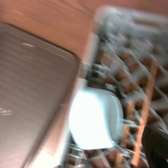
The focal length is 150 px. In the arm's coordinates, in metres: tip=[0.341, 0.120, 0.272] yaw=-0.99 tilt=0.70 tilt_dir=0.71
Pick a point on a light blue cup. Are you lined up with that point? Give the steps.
Light blue cup: pixel (95, 117)
Where the gripper would land if lowered vertically: (75, 129)
Offset right in the picture ~ 0.031 m
Offset up in the picture ~ 0.019 m
Picture right, in the arm's axes = (cos(yaw), sin(yaw)) = (cos(-0.99), sin(-0.99)) = (0.549, -0.836)
Picture up, in the arm's axes = (-sin(yaw), cos(yaw)) = (0.836, 0.549)
Move = offset right * picture right + offset up * picture up = 0.031 * (0.549, -0.836) + 0.019 * (0.836, 0.549) = (0.033, -0.015) m
New position = tip + move = (0.341, 0.120) + (0.033, -0.015) = (0.374, 0.105) m
Length of the move = sqrt(0.033**2 + (-0.015)**2) = 0.036 m
Lined up (within 0.02 m)? 0.036 >= 0.02, so no
